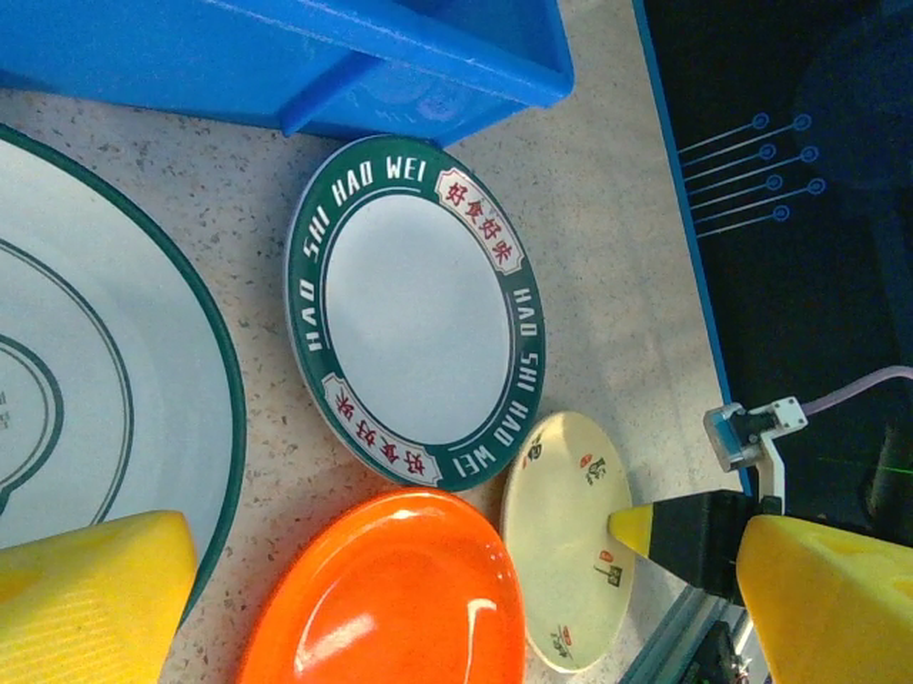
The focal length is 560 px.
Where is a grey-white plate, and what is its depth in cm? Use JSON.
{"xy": [84, 385], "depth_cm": 17.2}
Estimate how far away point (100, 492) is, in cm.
17.0
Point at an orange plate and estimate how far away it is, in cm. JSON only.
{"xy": [385, 599], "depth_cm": 24.3}
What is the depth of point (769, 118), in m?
0.632
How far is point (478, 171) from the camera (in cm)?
35.9
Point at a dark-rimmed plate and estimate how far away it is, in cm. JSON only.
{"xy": [414, 307], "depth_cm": 28.7}
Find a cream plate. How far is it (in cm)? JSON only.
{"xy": [571, 542], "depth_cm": 36.5}
